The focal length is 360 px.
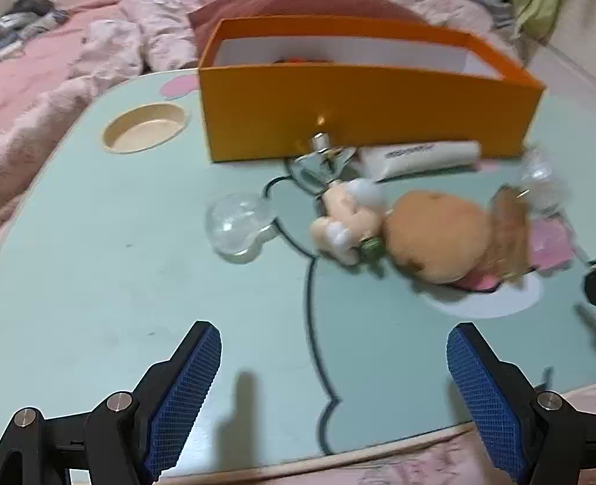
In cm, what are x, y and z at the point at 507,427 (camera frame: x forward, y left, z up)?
(6.3, -4.6, -4.3)

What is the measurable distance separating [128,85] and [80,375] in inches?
12.13

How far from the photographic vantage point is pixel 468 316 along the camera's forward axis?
0.517ft

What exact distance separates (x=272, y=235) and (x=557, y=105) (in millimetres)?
399

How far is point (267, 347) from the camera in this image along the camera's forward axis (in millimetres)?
149

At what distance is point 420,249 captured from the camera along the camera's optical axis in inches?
6.12

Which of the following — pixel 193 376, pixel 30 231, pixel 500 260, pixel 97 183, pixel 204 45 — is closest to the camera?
pixel 193 376

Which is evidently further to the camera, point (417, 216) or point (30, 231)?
point (30, 231)

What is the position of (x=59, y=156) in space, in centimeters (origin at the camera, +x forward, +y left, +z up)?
(24.9, 20.3, 7.0)

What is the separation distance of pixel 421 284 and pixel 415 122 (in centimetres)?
11.2

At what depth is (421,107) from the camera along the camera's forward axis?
210mm

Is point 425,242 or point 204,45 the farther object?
point 204,45

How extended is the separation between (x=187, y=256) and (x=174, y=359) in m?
0.099

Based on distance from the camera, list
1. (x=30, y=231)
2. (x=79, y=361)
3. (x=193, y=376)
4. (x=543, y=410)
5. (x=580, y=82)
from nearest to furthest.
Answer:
(x=543, y=410), (x=193, y=376), (x=79, y=361), (x=30, y=231), (x=580, y=82)

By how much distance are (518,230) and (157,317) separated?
0.196 metres

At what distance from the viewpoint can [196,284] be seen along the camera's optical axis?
171mm

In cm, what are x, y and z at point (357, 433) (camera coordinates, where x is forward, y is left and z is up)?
(12.4, -2.2, -7.4)

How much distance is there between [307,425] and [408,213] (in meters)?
0.106

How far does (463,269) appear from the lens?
151mm

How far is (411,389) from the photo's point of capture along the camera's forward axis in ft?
0.443

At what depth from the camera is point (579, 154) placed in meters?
0.267

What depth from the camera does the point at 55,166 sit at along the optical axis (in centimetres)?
23.9

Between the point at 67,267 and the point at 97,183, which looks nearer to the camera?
the point at 67,267
